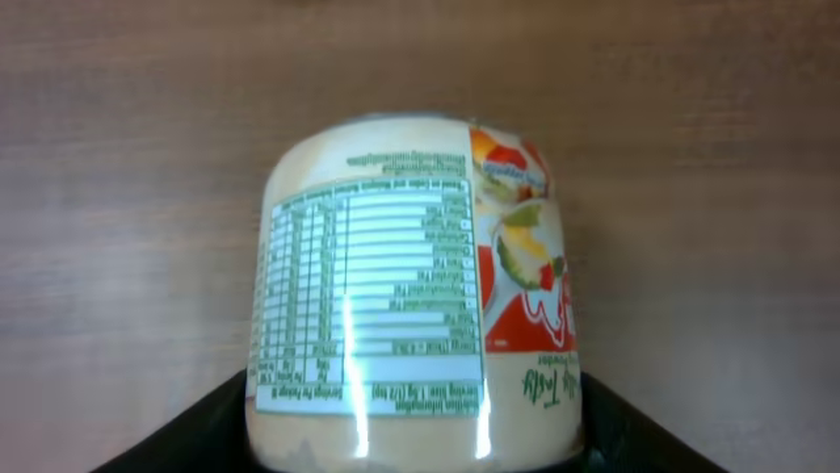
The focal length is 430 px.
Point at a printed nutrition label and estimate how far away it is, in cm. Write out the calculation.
Position in the image: (365, 317)
Opposite edges: (367, 179), (367, 414)
Span in the image = 414 - 179 = 235 px
Real span ≈ 3.8 cm
Distance from the camera = focal length · real span / span in the image = 430 · 3.8 / 235 = 7.0 cm
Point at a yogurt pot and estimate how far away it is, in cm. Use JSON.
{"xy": [415, 368], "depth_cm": 6.6}
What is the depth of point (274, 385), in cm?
7.1
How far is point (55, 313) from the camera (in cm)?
13.3
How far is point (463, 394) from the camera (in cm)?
6.5
